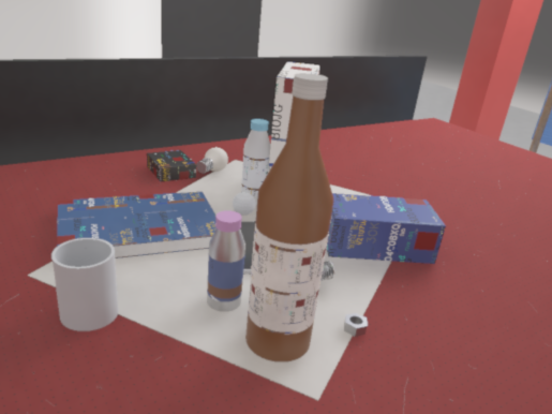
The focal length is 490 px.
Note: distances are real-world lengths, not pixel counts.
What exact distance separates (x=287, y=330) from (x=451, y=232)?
473 mm

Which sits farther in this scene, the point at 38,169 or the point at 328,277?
the point at 38,169

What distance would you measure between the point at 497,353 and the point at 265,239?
329 mm

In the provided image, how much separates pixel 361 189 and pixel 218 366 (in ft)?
1.916

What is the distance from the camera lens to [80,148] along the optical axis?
1112 millimetres

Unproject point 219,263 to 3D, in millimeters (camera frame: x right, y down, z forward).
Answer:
(-67, 67, 576)

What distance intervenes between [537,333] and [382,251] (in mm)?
231

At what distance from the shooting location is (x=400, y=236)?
29.06 inches

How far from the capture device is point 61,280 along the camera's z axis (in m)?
0.523

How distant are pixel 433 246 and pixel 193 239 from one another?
1.193 ft

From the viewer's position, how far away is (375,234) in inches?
28.94

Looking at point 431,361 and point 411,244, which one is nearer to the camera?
point 431,361

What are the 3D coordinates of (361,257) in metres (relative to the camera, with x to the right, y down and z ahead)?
(0.132, 0.078, 0.752)

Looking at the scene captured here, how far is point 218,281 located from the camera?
587mm

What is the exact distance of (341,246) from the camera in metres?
0.742

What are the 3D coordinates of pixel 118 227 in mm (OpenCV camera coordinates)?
(-235, 31, 726)

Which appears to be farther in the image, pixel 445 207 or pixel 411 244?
pixel 445 207

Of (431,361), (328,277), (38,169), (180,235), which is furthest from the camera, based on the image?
(38,169)

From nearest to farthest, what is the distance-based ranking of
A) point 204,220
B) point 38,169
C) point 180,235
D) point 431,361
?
point 431,361 < point 180,235 < point 204,220 < point 38,169

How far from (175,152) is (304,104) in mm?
625

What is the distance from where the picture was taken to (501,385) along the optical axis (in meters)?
0.537

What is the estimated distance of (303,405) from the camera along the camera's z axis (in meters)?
0.484

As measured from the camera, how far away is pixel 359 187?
1022mm
